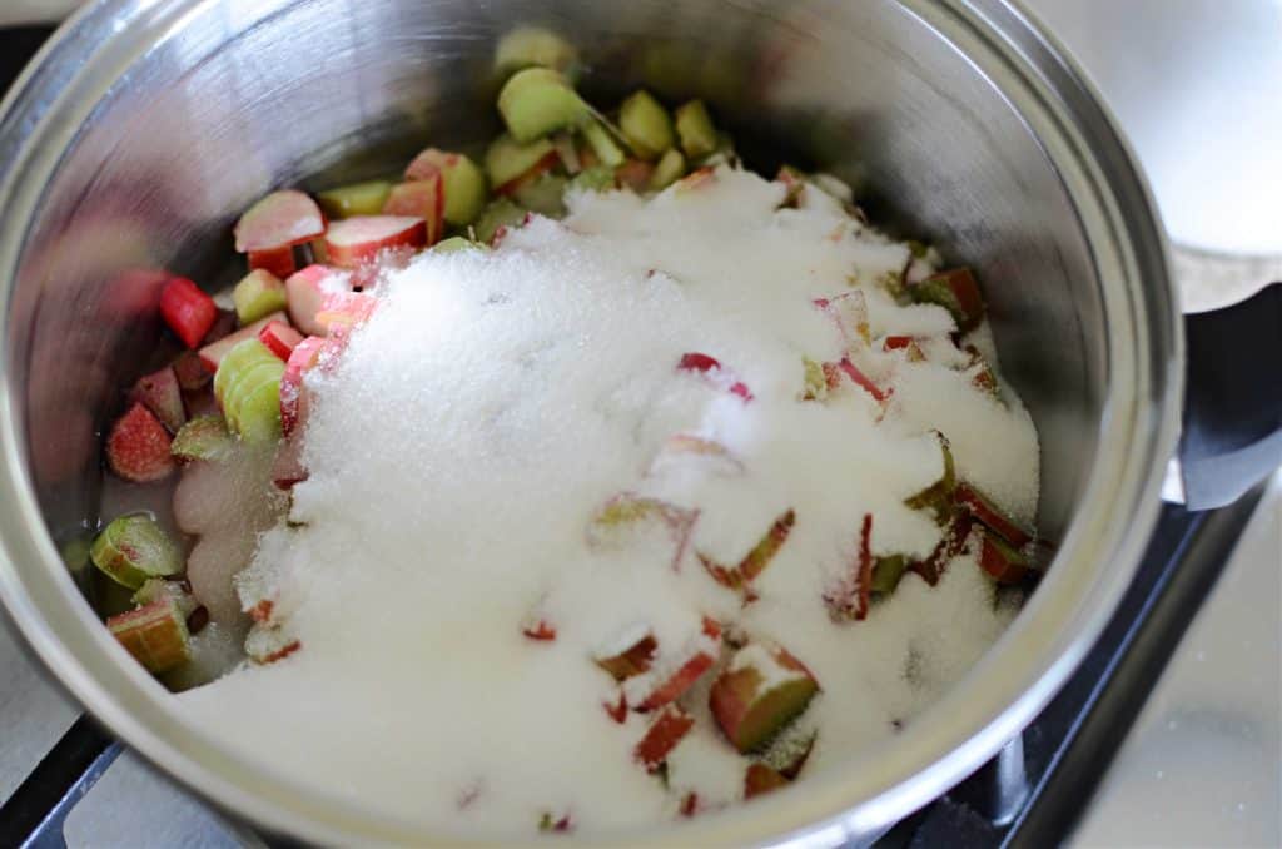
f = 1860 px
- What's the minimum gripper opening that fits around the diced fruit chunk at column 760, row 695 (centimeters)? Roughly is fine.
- Approximately 2 cm
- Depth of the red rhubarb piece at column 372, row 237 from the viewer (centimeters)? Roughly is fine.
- Approximately 46 cm
